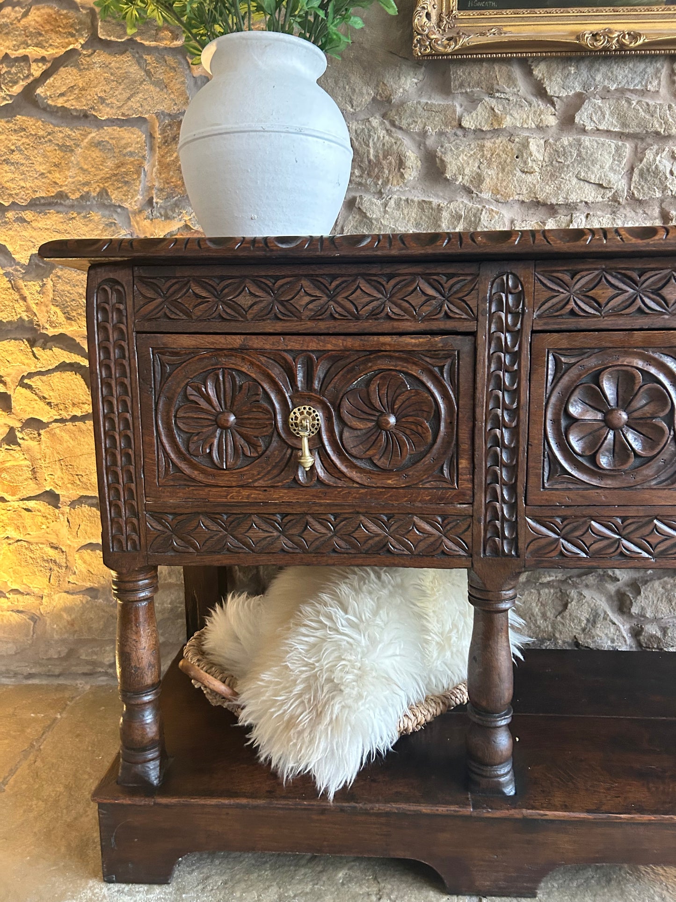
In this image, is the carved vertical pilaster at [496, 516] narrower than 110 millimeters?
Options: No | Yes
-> Yes
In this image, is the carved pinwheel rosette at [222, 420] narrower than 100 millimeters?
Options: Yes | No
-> No
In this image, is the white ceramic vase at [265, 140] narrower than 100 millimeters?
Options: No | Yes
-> No
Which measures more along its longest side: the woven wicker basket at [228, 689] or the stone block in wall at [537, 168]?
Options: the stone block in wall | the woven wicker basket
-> the woven wicker basket
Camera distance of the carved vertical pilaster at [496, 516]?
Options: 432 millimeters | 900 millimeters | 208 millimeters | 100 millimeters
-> 900 millimeters
